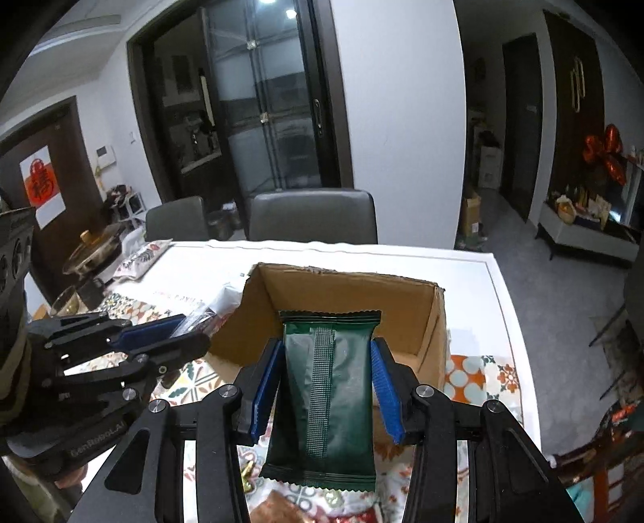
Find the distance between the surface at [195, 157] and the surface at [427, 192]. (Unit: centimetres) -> Somewhere around 264.7 cm.
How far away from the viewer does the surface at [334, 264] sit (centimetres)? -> It's about 55.1 cm away.
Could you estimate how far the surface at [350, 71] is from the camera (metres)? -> Depth: 0.865 m.
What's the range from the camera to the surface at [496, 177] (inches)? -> Around 99.7 in.
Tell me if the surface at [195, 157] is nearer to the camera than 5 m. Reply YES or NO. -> YES.
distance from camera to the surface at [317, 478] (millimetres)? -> Estimated at 81 mm.
